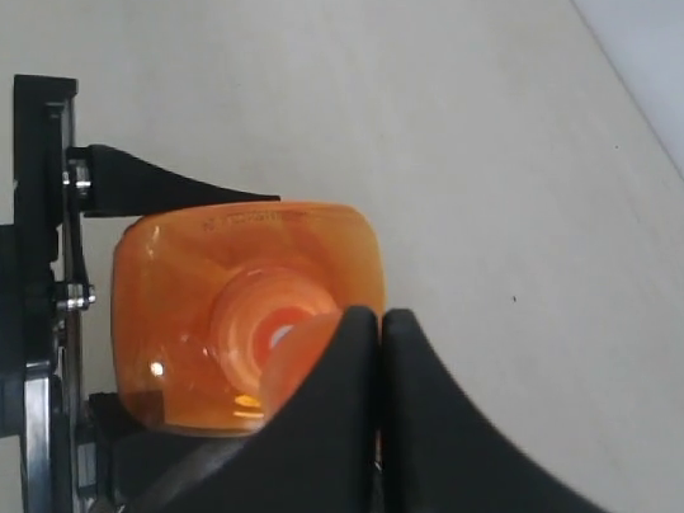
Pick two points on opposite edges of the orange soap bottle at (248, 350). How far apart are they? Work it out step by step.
True size ≈ 8.4 cm
Edges: (248, 203), (248, 431)
Size in the image = 431 - 203 = 228 px
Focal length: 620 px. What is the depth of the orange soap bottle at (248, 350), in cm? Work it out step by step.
Distance from the camera = focal length × true size / size in the image = 620 × 8.4 / 228 = 22.8 cm
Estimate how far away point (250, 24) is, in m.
0.512
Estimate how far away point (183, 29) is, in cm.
49.7
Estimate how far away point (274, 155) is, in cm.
45.8
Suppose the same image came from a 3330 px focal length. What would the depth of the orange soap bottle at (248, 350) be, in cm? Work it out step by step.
Distance from the camera = focal length × true size / size in the image = 3330 × 8.4 / 228 = 122.7 cm
